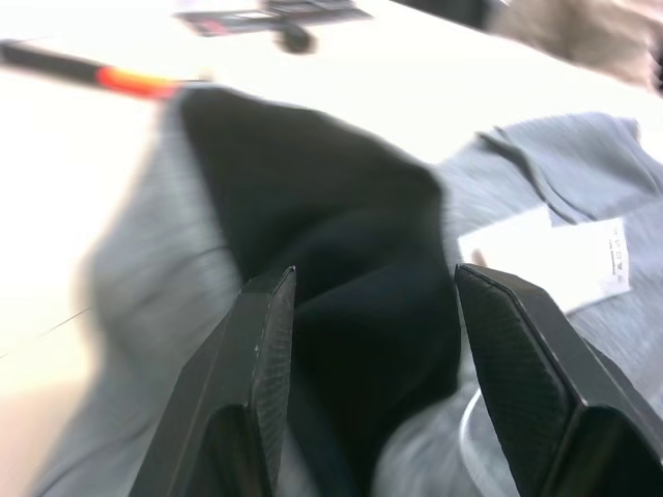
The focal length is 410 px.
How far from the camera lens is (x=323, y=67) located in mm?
460

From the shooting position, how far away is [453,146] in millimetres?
372

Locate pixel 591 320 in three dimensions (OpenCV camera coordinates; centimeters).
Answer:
(13.5, 3.7, 21.0)

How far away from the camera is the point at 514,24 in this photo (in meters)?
0.83

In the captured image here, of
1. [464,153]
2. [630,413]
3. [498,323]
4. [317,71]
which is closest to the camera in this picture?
[630,413]

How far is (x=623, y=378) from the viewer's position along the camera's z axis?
61 millimetres

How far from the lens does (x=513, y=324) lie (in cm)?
7.2

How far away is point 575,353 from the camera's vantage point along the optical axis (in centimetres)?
6.3

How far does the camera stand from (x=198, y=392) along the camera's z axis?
6.0 centimetres

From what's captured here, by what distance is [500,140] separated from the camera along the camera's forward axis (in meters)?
0.31

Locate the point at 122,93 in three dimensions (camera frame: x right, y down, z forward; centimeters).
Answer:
(-18.8, -14.1, 36.4)

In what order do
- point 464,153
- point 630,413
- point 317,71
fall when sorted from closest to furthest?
point 630,413 → point 464,153 → point 317,71

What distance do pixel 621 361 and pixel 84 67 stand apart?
0.48 m

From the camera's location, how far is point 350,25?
0.57 metres

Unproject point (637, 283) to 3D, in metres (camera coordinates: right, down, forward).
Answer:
(0.178, 0.020, 0.235)

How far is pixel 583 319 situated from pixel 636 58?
949 mm

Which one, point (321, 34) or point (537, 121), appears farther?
point (321, 34)

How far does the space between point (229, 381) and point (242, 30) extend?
0.54 meters

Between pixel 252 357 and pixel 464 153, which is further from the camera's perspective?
pixel 464 153

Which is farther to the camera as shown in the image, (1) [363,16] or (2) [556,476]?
(1) [363,16]

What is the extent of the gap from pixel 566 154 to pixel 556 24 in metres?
0.74

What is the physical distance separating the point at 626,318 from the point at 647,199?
14.7 cm

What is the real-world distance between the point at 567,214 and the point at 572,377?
24.4cm
